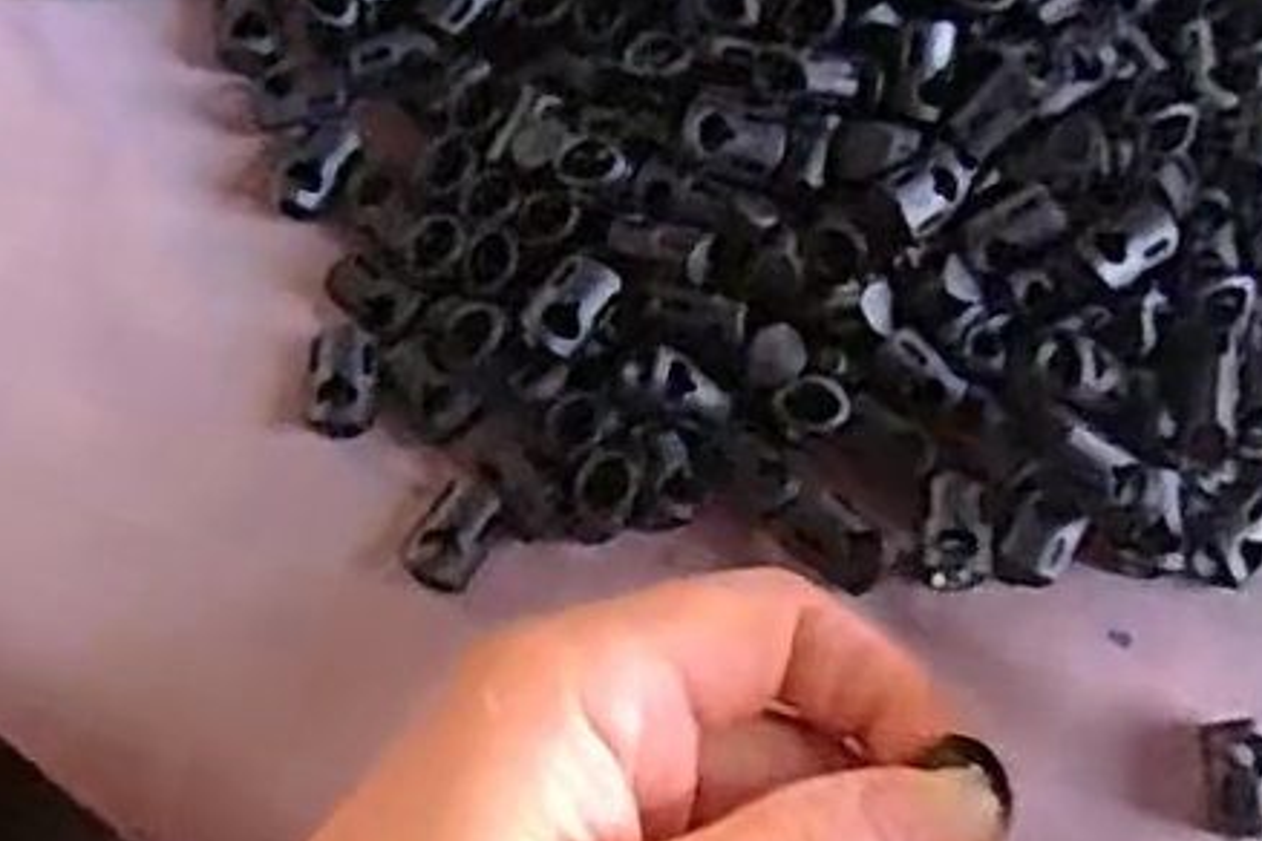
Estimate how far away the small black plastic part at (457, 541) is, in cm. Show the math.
Edges: (491, 482), (420, 584)
Real span ≈ 2.3 cm
Apparent span = sqrt((491 - 420)^2 + (584 - 482)^2) = 124 px
Focal length ≈ 1690 px
Depth = focal length * real span / apparent span = 1690 * 2.3 / 124 = 31.3 cm
